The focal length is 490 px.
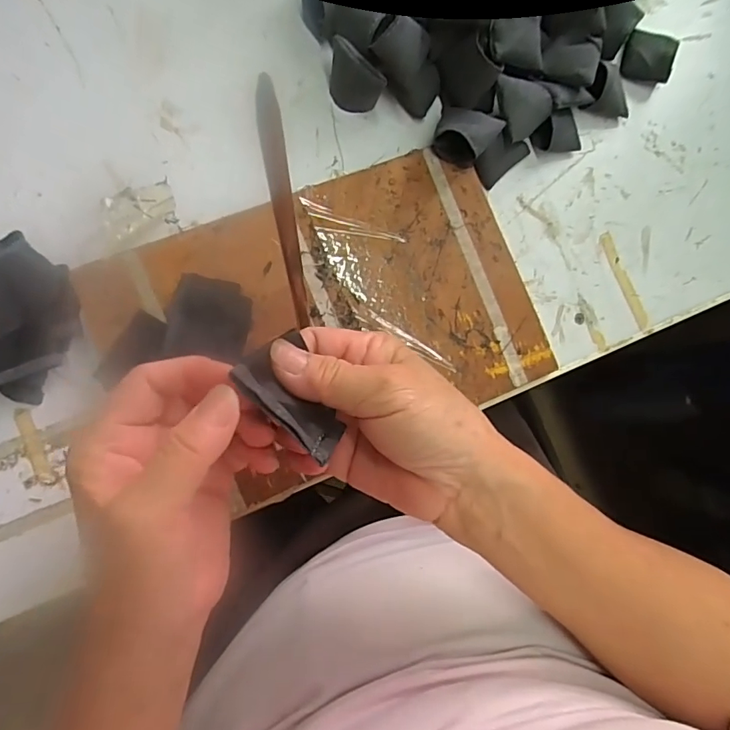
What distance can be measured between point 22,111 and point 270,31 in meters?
0.174

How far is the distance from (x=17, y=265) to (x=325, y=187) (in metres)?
0.196

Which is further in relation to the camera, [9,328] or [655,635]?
[9,328]

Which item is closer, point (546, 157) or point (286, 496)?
point (286, 496)

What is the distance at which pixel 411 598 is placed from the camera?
0.276 m

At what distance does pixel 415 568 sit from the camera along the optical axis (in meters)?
0.291

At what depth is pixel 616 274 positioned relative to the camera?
358 mm

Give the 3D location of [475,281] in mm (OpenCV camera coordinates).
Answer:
(75, -57, 332)

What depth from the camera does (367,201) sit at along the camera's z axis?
33.0cm

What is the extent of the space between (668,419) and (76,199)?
79.6 cm

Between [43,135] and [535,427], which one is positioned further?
[535,427]

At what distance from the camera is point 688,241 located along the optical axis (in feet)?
1.215

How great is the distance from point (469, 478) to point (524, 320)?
16.4cm

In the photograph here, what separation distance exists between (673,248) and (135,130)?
39.4 centimetres

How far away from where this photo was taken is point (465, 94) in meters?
0.337

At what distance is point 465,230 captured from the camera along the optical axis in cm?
33.6

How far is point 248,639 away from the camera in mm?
301

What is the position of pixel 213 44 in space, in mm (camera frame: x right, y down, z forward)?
(-105, -223, 339)

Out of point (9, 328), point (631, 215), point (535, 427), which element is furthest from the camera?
point (535, 427)

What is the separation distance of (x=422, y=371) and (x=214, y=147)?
228 millimetres

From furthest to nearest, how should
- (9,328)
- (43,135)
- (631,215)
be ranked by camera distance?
(631,215) → (43,135) → (9,328)

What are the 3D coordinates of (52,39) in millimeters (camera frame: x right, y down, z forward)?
(-209, -217, 326)

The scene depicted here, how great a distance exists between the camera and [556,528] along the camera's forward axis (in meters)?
0.220
